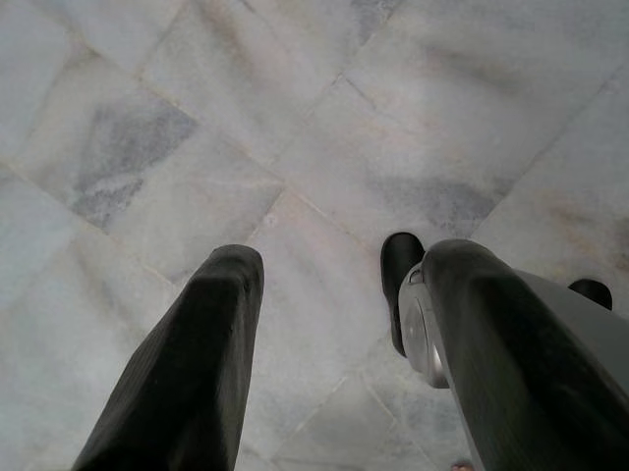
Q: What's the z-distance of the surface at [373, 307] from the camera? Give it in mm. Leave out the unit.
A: 628
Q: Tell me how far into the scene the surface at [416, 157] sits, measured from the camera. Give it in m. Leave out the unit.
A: 0.616
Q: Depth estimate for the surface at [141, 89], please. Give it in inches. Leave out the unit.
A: 25.6
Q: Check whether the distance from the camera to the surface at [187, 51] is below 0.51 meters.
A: Nope.
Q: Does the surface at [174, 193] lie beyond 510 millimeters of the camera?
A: Yep.
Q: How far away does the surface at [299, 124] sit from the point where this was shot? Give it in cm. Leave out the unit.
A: 62.8
